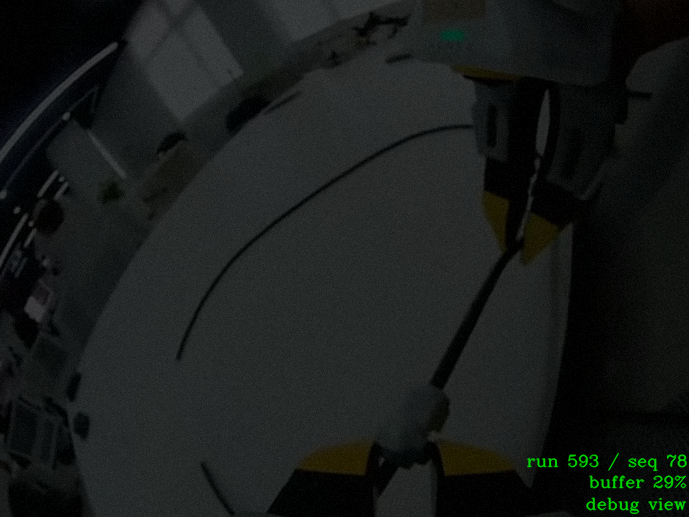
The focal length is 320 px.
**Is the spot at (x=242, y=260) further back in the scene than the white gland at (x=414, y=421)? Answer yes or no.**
Yes.

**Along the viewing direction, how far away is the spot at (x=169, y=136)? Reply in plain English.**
The depth is 3.00 m.

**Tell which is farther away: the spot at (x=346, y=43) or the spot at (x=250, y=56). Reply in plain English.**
My answer is the spot at (x=250, y=56).

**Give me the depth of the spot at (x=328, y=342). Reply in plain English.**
Approximately 0.29 m.

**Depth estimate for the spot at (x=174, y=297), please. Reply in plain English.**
The camera is 0.54 m from the spot at (x=174, y=297).

